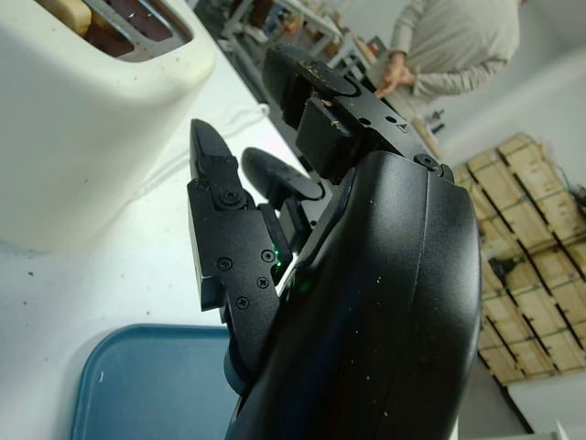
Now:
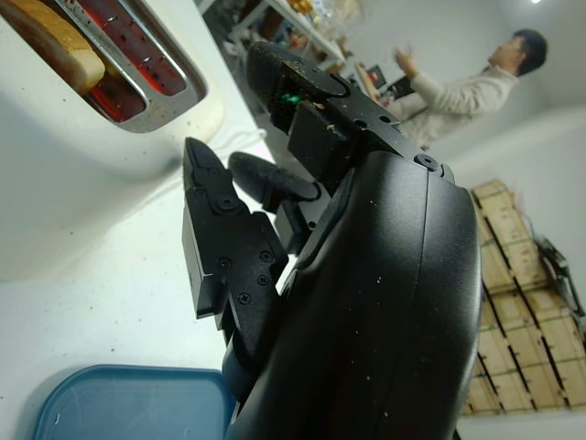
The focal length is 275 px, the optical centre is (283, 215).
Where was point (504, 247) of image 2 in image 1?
[538, 203]
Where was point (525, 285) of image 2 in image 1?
[565, 239]
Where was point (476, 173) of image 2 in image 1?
[498, 130]
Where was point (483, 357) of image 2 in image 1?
[531, 319]
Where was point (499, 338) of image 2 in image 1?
[545, 297]
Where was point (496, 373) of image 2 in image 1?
[546, 334]
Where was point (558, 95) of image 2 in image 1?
[573, 34]
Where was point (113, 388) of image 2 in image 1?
[152, 346]
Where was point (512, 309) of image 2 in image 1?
[555, 265]
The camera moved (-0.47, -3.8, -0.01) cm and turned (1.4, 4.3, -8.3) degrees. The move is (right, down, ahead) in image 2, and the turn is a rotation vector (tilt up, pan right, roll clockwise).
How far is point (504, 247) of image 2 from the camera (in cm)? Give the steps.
In image 1: (538, 203)
Lens distortion: small
Without the rotation = (538, 203) rotated by (-1.4, -4.3, 8.3) degrees = (501, 243)
Parallax in y = 243 − 247 = -4 px, too small to triangulate
Estimated depth ≈ 249.2 cm
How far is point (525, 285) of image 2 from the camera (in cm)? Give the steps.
In image 1: (565, 239)
Lens distortion: too large to triangulate
Estimated depth ≈ 239.8 cm
